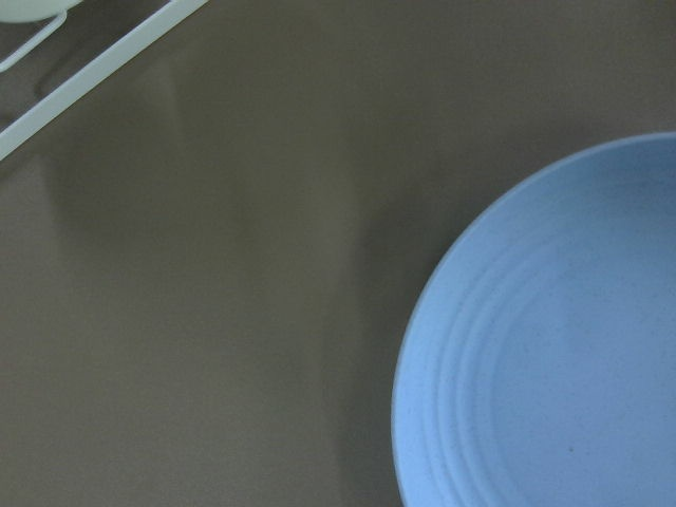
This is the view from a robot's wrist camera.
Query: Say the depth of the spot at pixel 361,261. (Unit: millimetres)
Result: 228mm
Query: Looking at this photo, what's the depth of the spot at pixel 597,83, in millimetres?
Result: 221mm
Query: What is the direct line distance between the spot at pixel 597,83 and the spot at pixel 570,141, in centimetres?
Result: 2.8cm
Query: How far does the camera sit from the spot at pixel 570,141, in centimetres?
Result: 22.2cm
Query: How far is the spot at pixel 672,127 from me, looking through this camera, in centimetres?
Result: 21.9cm
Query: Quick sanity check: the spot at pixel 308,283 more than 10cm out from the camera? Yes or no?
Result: yes
